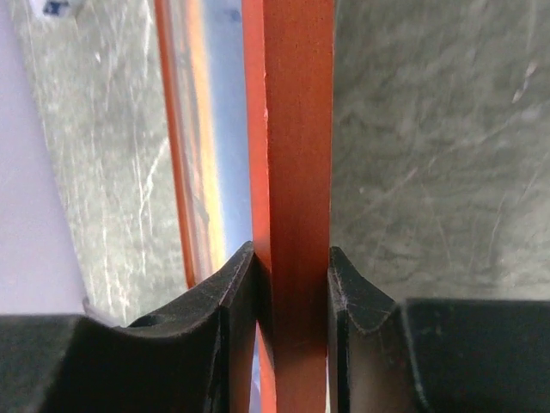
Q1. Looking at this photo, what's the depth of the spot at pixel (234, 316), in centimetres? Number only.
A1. 8.3

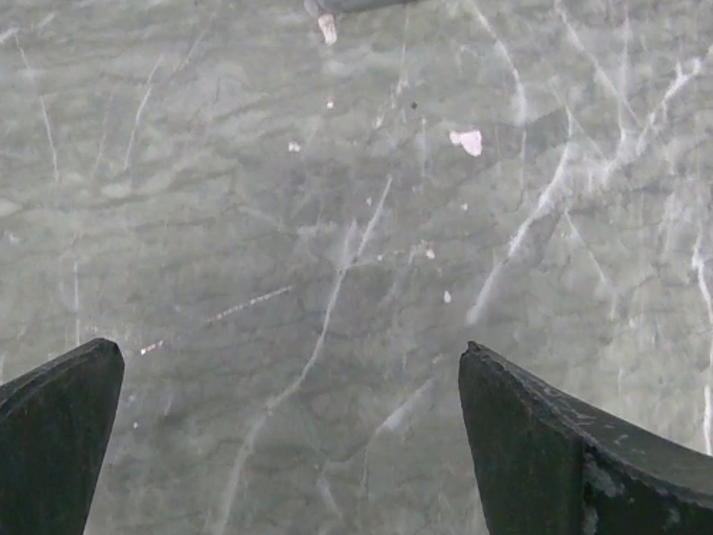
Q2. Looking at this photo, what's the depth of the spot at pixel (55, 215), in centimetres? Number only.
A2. 19.5

